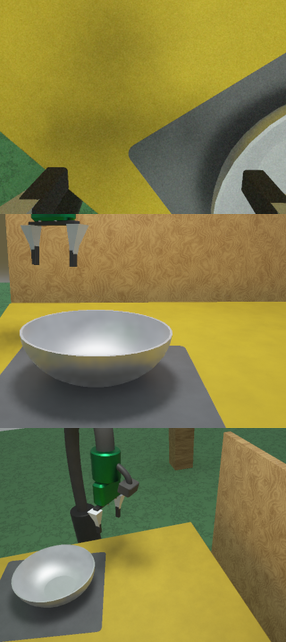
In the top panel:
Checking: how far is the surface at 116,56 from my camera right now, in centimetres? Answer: Depth: 22.4 centimetres.
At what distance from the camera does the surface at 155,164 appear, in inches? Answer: About 10.0 inches.
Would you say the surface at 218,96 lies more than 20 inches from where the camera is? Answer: No.
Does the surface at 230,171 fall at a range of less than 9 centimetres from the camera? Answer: No.
